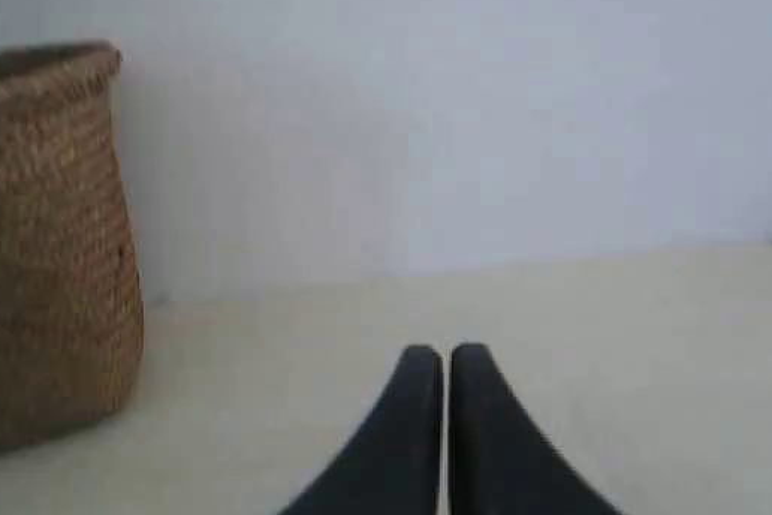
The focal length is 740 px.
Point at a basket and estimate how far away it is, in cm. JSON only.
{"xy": [53, 246], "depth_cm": 48.5}
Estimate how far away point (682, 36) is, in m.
0.650
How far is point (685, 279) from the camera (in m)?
0.697
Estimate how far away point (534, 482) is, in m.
0.077
